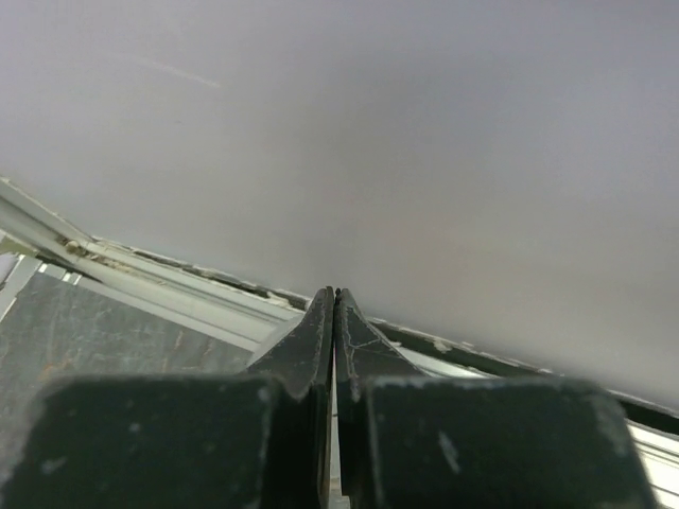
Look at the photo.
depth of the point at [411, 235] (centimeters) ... 19.2
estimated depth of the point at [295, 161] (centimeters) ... 16.3
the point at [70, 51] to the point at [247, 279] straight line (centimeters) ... 26.4
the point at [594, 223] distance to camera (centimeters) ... 13.9
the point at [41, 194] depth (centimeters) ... 34.0
